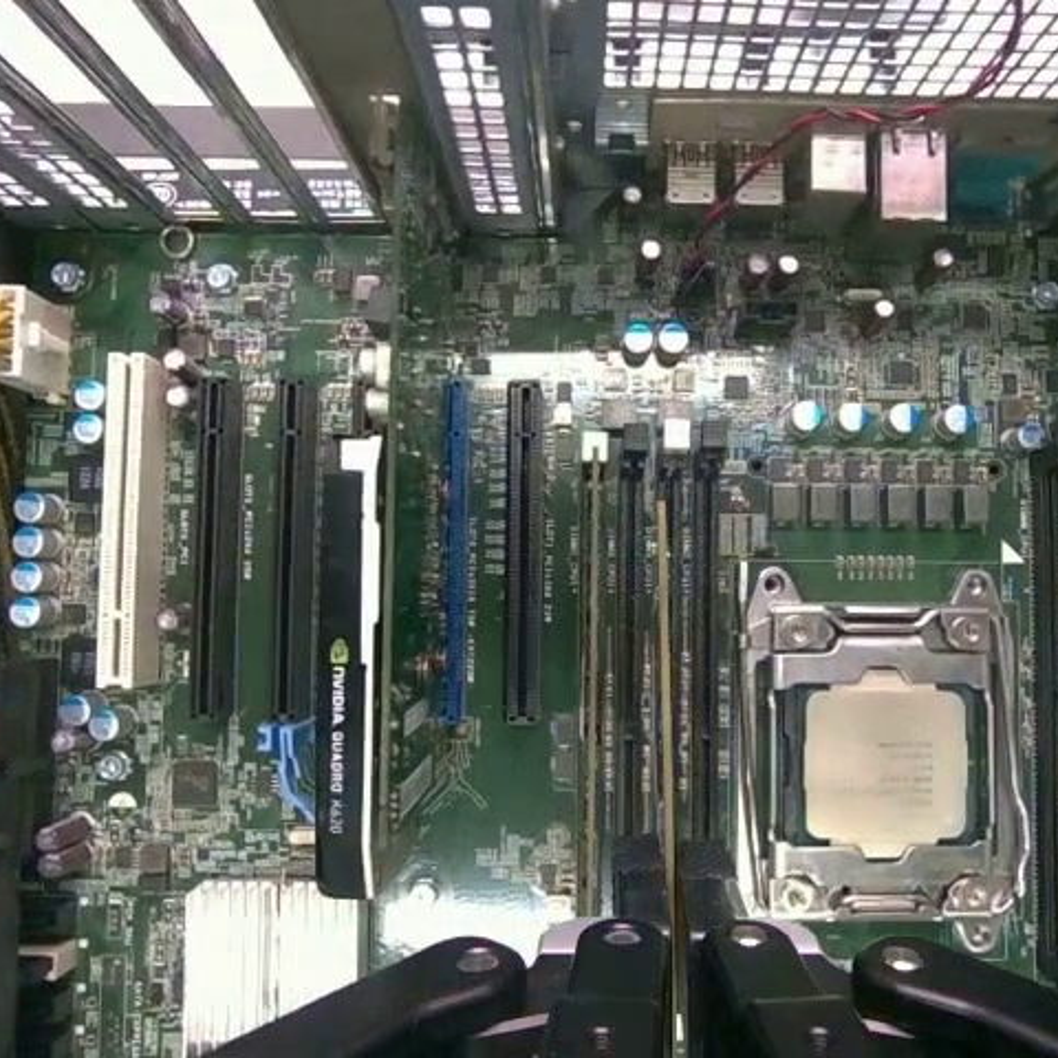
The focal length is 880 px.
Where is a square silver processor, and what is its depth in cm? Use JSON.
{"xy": [876, 706], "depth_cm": 22.9}
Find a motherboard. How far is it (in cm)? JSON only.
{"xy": [763, 541], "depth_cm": 23.7}
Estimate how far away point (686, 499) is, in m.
0.236
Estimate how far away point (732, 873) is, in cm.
14.5
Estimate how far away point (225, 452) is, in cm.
23.1
